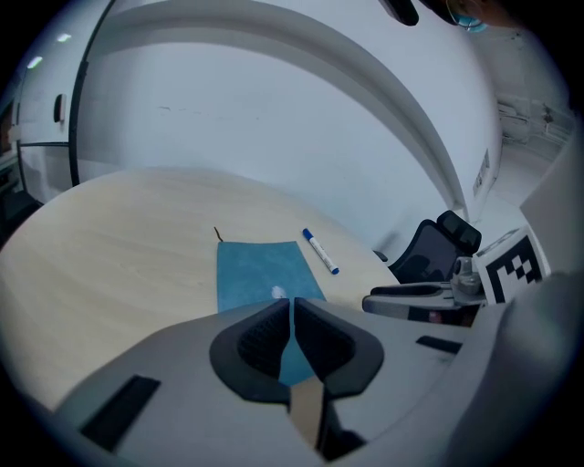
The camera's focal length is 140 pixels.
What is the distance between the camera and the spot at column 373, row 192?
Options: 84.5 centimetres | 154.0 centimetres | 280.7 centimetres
84.5 centimetres
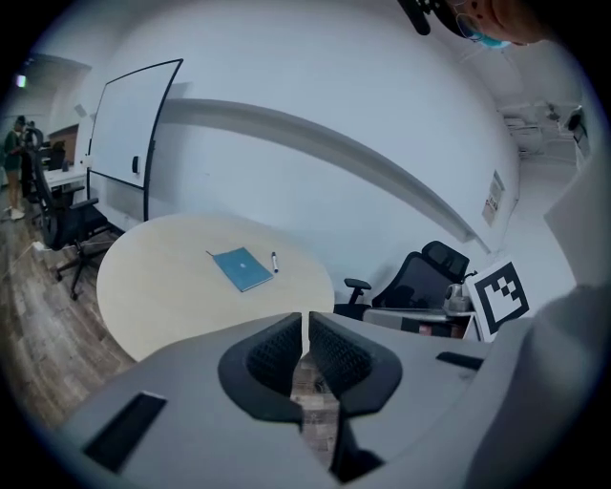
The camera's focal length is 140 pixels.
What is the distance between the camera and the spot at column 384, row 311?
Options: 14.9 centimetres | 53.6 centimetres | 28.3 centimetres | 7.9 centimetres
14.9 centimetres
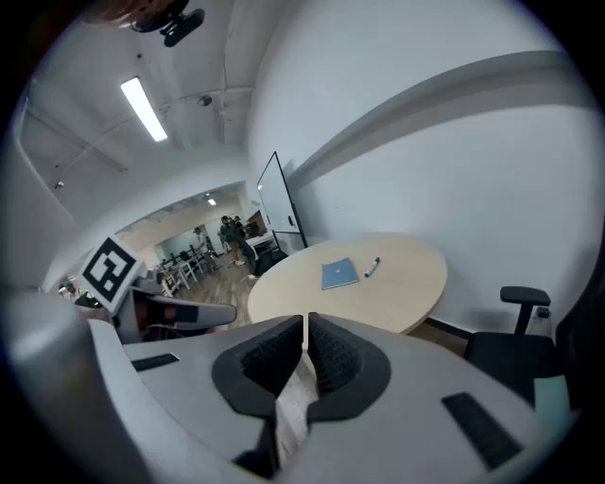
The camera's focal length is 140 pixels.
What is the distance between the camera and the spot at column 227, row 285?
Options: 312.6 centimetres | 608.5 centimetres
312.6 centimetres
